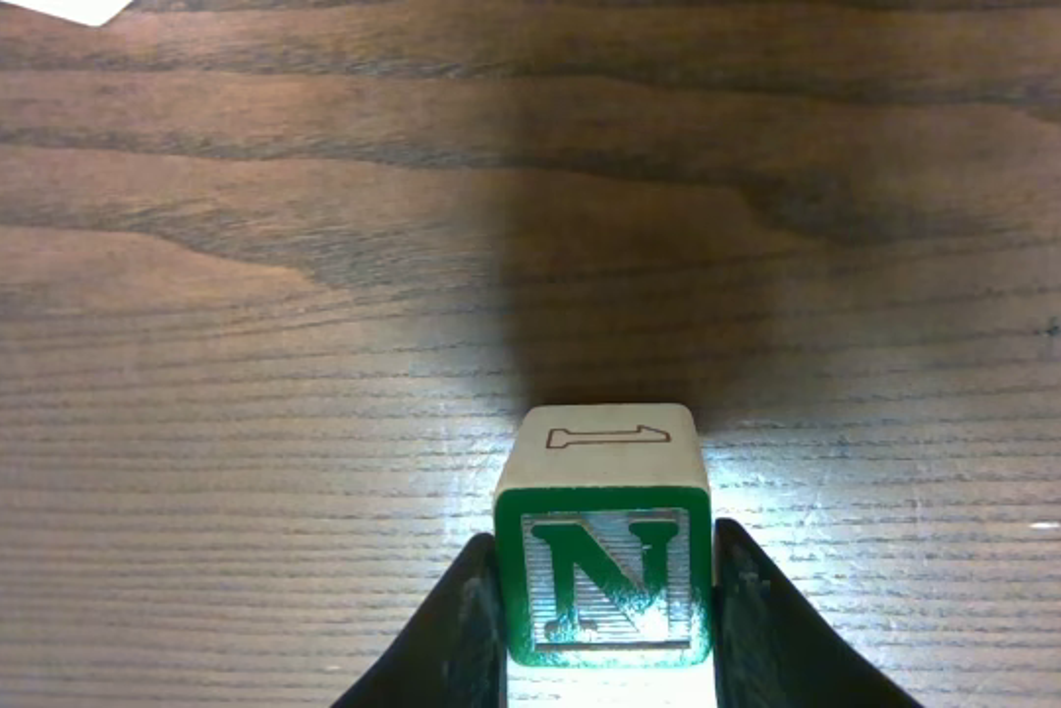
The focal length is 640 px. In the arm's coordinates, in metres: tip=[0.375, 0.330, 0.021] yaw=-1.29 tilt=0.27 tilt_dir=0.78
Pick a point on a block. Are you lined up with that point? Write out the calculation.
Block: at (604, 492)
Going straight down, the gripper lands at: (589, 585)
Offset right in the image ~ 0.003 m
Offset up in the image ~ 0.016 m
Image right, in the arm's axes = (cos(yaw), sin(yaw)) = (cos(-1.29), sin(-1.29)) = (0.277, -0.961)
Image up, in the arm's axes = (-sin(yaw), cos(yaw)) = (0.961, 0.277)
Move = offset right * image right + offset up * image up = 0.003 * (0.277, -0.961) + 0.016 * (0.961, 0.277) = (0.016, 0.002) m
Goal = tip + move = (0.375, 0.330) + (0.016, 0.002) = (0.391, 0.332) m
Length of the move = sqrt(0.016**2 + 0.002**2) = 0.016 m
Lined up (within 0.02 m)? 0.016 < 0.02, so yes
